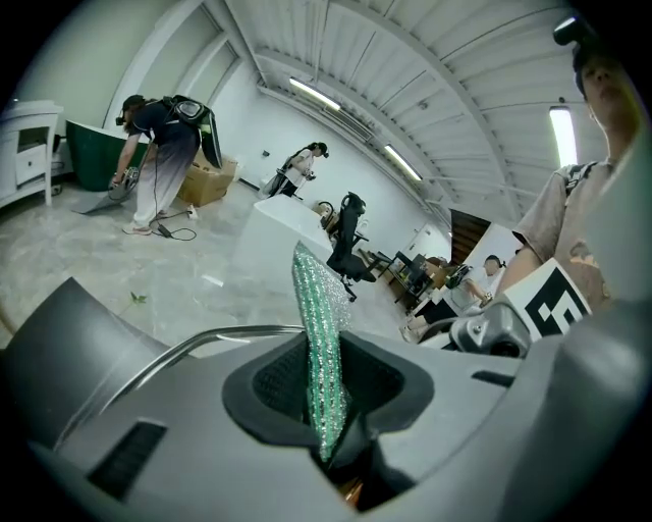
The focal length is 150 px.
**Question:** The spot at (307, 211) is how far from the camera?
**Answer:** 214.2 cm

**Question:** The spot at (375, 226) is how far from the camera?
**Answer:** 484.0 cm

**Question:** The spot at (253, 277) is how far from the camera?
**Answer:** 130.4 cm

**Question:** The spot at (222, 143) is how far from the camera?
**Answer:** 313.9 cm

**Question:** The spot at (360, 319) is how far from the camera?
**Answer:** 178.7 cm

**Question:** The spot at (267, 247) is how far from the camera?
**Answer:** 122.7 cm

